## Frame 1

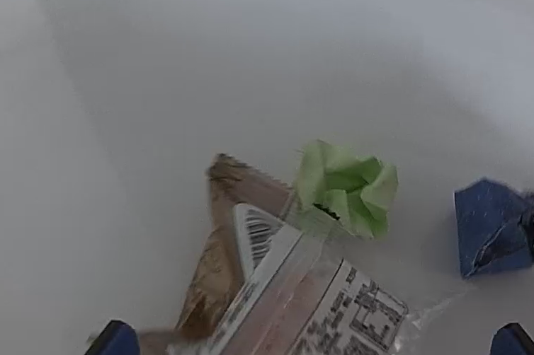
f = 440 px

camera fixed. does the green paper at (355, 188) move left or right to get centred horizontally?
Left

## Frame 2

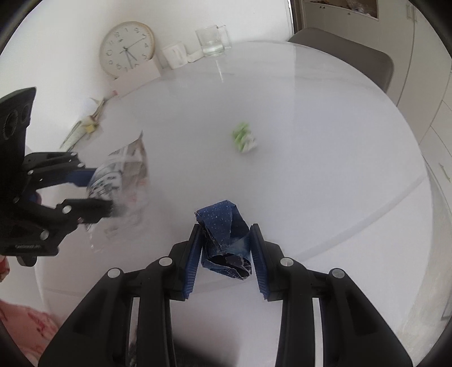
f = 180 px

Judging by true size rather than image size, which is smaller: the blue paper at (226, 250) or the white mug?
The blue paper

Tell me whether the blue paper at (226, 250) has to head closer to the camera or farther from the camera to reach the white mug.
Farther

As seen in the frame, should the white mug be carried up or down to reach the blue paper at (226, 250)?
Down

